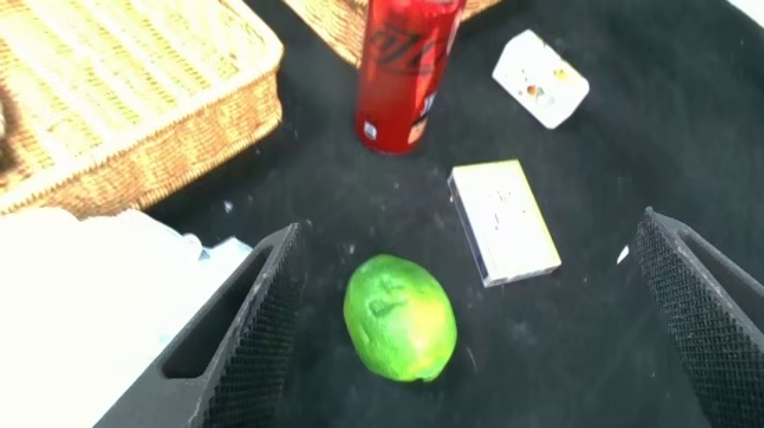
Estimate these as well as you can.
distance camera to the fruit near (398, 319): 9.9 inches
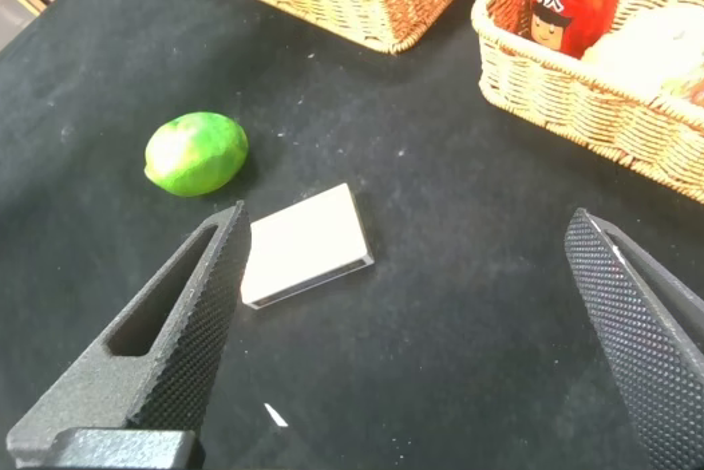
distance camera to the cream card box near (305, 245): 12.3 inches
